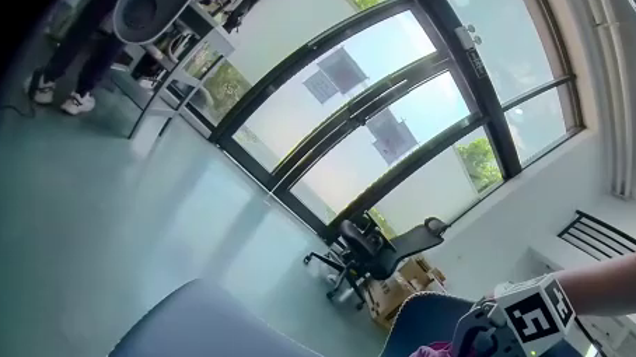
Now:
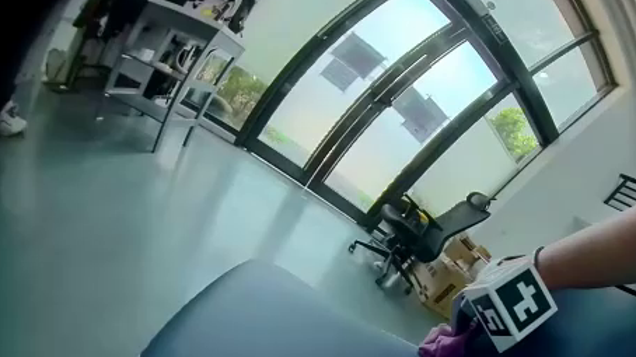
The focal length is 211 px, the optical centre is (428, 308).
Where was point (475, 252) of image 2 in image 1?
[430, 274]
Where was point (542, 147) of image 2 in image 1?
[504, 180]
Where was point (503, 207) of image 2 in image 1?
[459, 234]
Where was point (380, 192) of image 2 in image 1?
[343, 207]
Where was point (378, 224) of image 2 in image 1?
[338, 238]
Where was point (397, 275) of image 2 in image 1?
[350, 289]
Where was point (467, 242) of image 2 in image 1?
[422, 264]
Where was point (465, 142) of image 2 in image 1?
[432, 168]
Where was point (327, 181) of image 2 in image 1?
[292, 189]
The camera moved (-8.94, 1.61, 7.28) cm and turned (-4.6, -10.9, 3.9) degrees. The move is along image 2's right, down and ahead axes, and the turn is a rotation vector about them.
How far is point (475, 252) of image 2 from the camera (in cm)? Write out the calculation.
In image 1: (430, 274)
Lens distortion: small
With the camera's turn undone = (430, 274) rotated by (4.6, 10.9, -3.9) degrees = (468, 254)
Parallax in x = 468 - 475 = -7 px, too small to triangulate
Depth by eye ≈ 245.3 cm
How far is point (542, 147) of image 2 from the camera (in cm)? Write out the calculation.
In image 1: (504, 180)
Lens distortion: too large to triangulate
Depth by eye ≈ 230.1 cm
